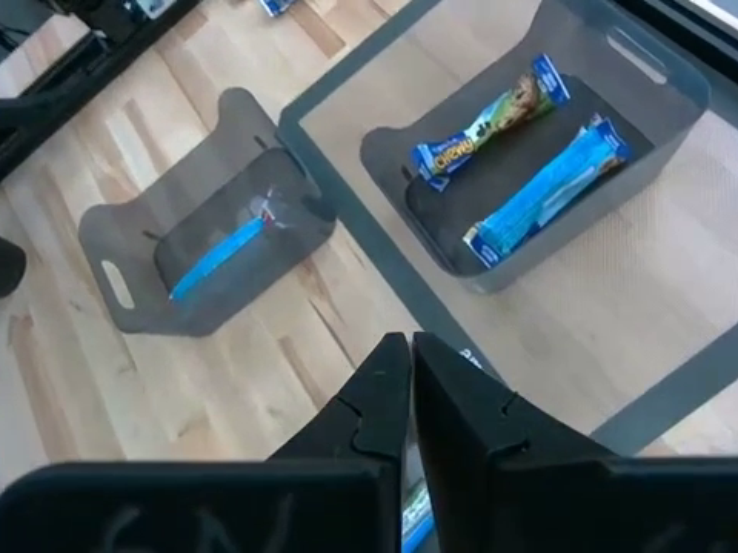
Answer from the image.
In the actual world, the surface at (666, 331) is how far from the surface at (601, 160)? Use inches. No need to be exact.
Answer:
5 in.
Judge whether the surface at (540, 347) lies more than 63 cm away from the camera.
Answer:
No.
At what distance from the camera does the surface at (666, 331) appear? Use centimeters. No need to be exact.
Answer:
34 cm.
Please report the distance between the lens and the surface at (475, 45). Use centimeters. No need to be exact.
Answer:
45 cm.
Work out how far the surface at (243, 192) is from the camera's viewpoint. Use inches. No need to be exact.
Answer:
19 in.
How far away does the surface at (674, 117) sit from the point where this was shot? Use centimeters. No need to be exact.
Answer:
33 cm.
